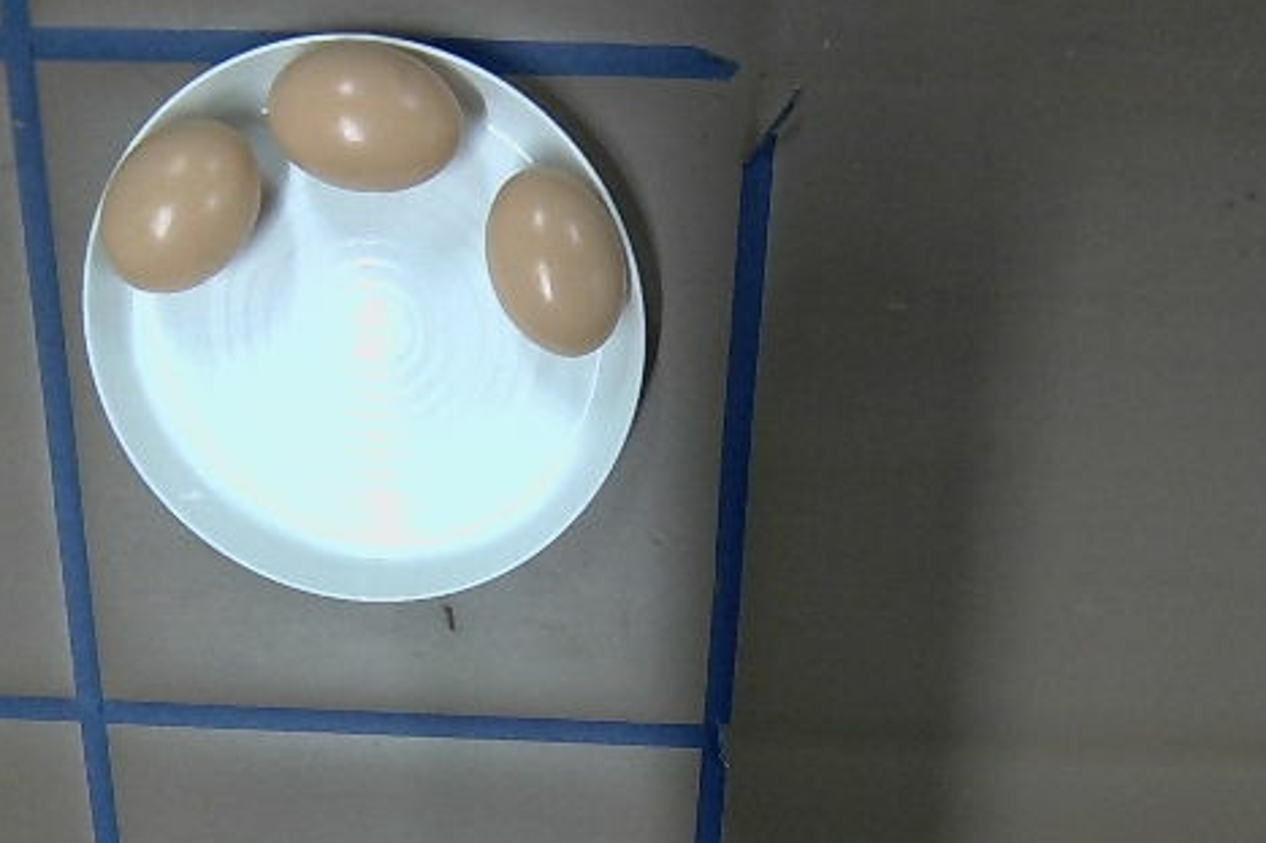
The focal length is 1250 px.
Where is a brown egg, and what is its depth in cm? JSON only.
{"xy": [361, 109], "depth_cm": 36.7}
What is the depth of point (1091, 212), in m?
0.40
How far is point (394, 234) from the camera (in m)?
0.41
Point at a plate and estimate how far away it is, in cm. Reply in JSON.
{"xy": [337, 407], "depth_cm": 42.7}
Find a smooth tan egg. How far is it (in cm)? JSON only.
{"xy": [180, 210], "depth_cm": 38.0}
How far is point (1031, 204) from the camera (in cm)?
40.3
